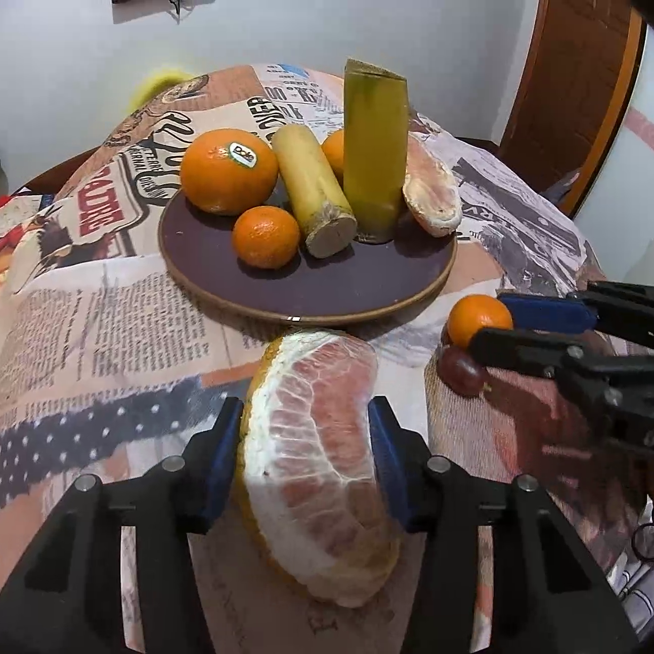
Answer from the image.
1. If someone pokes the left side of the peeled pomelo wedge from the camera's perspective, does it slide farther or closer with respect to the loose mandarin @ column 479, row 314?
closer
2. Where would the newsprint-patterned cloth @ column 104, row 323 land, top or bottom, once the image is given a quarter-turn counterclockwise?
bottom
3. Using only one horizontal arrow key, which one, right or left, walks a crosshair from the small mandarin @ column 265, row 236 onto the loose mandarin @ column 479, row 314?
right
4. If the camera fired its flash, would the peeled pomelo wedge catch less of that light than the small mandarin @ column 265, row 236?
no
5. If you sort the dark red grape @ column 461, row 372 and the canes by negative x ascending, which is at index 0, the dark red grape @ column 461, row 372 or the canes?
the dark red grape
